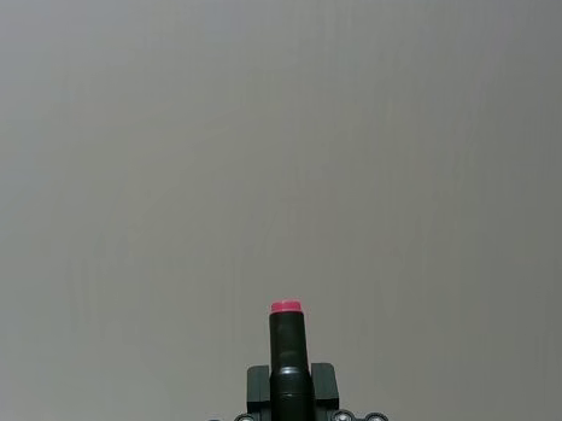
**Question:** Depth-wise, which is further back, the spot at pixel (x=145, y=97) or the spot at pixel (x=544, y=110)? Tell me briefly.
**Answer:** The spot at pixel (x=145, y=97) is the farther one.

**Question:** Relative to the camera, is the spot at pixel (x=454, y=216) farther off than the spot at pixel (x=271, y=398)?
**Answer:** Yep

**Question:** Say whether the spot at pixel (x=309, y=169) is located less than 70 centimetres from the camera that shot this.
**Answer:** Yep

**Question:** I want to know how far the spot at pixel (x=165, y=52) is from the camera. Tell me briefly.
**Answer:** I'd say 30.8 centimetres.

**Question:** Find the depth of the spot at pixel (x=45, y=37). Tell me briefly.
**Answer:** 33.3 centimetres, roughly.

